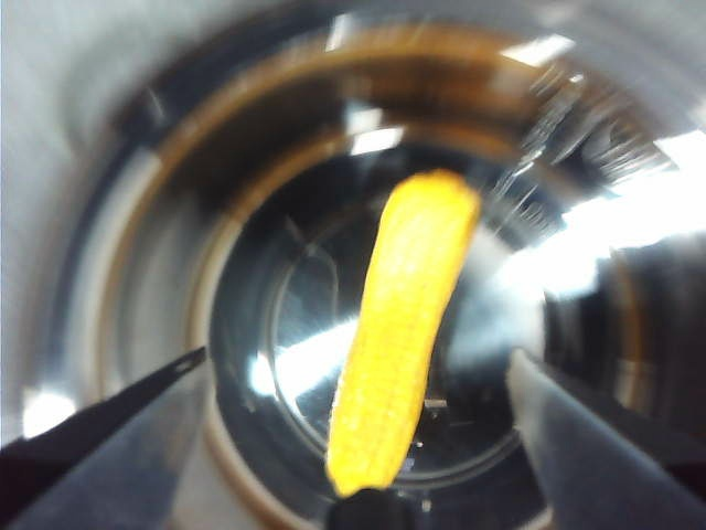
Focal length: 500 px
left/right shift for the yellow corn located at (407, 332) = 1.6 cm right.
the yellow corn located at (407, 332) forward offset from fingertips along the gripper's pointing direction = 4.0 cm.
